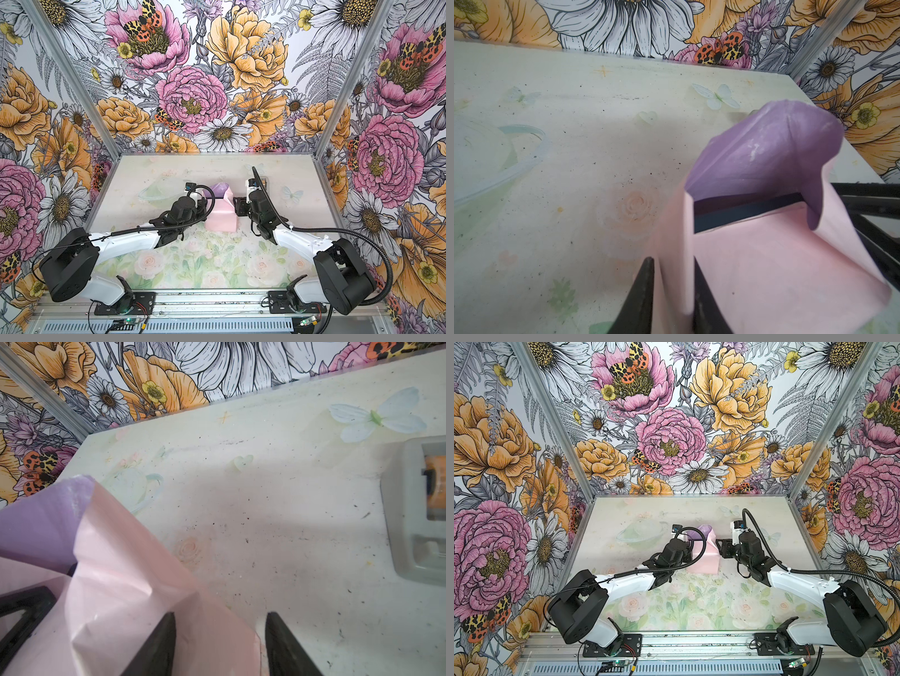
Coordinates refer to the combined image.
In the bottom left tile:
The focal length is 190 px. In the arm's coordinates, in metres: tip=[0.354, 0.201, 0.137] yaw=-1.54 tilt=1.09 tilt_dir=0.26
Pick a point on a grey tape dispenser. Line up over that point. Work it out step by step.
Grey tape dispenser: at (441, 514)
Going straight down, the gripper lands at: (268, 635)
Gap right in the image: about 0.158 m
Gap up in the image: about 0.076 m
Image right, in the arm's axes = (cos(yaw), sin(yaw)) = (cos(-1.54), sin(-1.54)) = (0.031, -1.000)
Image up, in the arm's axes = (-sin(yaw), cos(yaw)) = (1.000, 0.031)
Move = gap right * image right + gap up * image up = 0.158 * (0.031, -1.000) + 0.076 * (1.000, 0.031) = (0.081, -0.156) m
Goal = tip + move = (0.354, 0.201) + (0.081, -0.156) = (0.435, 0.045) m
Distance to move = sqrt(0.081^2 + (-0.156)^2) = 0.176 m
Lined up before the move (within 0.02 m)? 0.176 >= 0.02, so no
